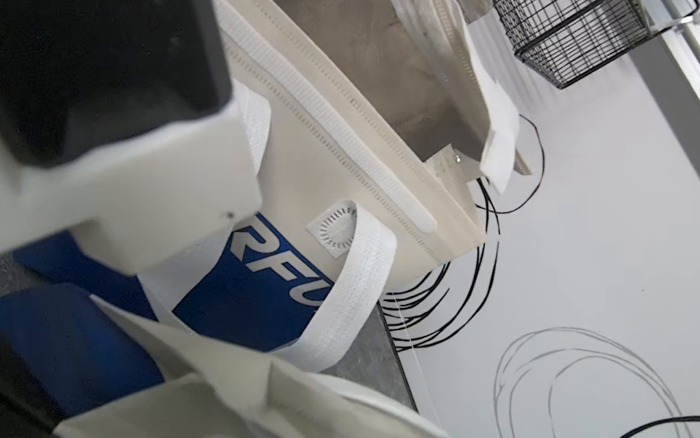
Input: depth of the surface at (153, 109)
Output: 2.4 in
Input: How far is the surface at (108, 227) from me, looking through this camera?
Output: 2.6 in
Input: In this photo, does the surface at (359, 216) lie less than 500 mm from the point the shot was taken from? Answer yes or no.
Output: Yes
